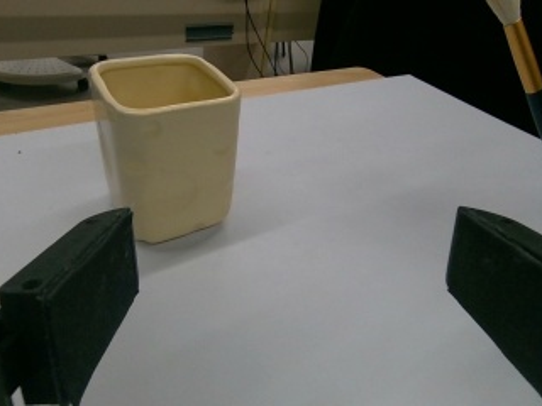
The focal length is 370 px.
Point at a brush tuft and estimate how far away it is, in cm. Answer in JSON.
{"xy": [512, 17], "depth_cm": 15.2}
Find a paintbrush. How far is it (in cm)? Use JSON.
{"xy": [527, 63], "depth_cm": 16.1}
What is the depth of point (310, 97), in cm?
51.4
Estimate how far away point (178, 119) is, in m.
0.211
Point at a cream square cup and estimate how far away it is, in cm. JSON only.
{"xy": [183, 134], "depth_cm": 21.9}
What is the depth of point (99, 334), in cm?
7.6
